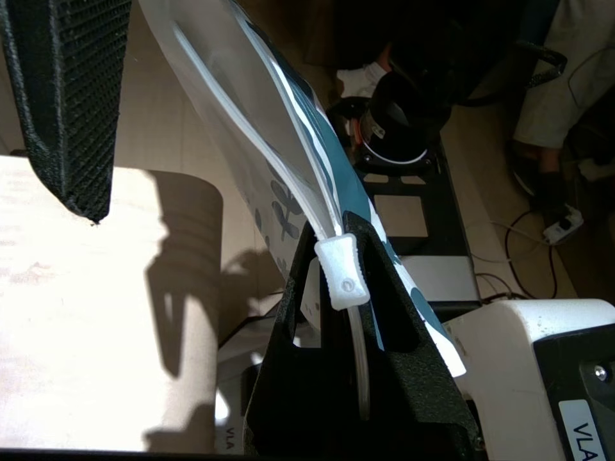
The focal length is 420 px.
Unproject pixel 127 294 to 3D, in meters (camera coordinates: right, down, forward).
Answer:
(-0.117, 0.042, 0.271)

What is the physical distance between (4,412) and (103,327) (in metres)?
0.065

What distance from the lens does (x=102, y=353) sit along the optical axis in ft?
0.824

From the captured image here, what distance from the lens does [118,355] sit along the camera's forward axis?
0.253 m

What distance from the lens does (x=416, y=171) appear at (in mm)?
506

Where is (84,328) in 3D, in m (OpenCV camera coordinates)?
(-0.137, 0.061, 0.254)

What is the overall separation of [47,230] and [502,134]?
1.681m

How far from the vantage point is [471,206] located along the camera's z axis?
55.41 inches

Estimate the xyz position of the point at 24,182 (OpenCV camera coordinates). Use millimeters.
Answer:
(-195, -33, 285)

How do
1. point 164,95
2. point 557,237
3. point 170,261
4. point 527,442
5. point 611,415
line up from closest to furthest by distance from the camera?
point 611,415 < point 527,442 < point 170,261 < point 164,95 < point 557,237

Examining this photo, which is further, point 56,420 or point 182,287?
point 182,287

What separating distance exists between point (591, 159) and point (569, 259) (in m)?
0.468

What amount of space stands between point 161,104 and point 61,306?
110.4 cm

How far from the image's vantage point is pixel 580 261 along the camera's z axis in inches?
55.65

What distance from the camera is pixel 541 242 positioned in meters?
1.429

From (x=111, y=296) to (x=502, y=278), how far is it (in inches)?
50.81

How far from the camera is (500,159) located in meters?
1.554

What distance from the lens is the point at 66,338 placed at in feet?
0.819

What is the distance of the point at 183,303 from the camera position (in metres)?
0.279

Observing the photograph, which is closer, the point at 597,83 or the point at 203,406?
the point at 203,406

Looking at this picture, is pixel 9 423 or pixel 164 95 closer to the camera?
pixel 9 423

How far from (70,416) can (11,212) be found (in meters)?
0.140

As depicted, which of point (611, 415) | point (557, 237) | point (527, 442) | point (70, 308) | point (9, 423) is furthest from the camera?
point (557, 237)
